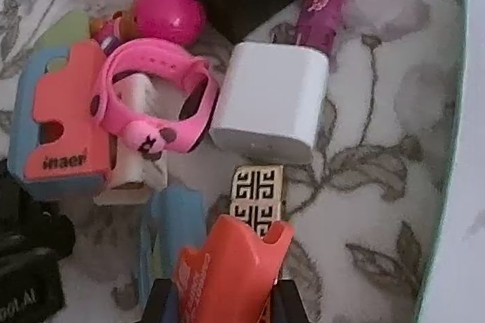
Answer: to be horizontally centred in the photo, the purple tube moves left.
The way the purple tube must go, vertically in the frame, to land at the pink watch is down.
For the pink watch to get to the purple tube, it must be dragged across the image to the right.
